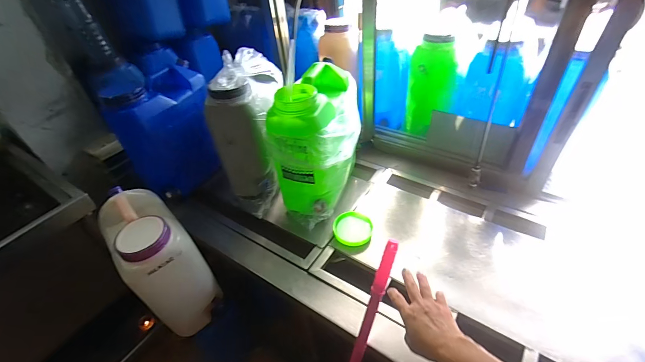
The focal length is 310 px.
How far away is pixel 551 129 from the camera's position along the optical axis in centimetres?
93.6

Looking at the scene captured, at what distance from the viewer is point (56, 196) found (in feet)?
3.047

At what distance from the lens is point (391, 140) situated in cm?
130.7

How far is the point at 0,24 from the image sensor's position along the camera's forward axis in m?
0.971

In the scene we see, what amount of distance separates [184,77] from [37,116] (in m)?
0.582

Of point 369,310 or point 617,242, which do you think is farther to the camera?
point 617,242

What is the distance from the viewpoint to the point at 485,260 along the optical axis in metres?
0.882

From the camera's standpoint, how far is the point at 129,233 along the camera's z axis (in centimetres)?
75.5

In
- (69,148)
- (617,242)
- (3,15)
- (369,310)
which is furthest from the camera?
(69,148)

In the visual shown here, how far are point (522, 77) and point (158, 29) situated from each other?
136.2cm

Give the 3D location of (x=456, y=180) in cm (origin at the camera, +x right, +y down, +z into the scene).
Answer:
(50.0, -0.1, 115.5)

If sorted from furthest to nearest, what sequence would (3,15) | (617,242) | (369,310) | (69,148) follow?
(69,148), (3,15), (617,242), (369,310)

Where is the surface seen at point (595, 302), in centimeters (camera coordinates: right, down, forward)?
(66.9, 29.7, 75.6)

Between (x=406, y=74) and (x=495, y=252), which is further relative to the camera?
(x=406, y=74)

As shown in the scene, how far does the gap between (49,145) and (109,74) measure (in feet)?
1.175

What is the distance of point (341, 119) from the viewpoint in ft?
2.908

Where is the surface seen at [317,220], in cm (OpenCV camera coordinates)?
(-1.8, 13.2, 102.2)

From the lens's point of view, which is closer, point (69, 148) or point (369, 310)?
point (369, 310)

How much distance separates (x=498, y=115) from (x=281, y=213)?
850mm

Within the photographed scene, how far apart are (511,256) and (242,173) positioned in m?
0.863

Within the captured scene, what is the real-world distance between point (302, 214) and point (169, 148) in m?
0.532

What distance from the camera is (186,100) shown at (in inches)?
41.89

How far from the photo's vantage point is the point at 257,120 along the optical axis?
92.7 centimetres
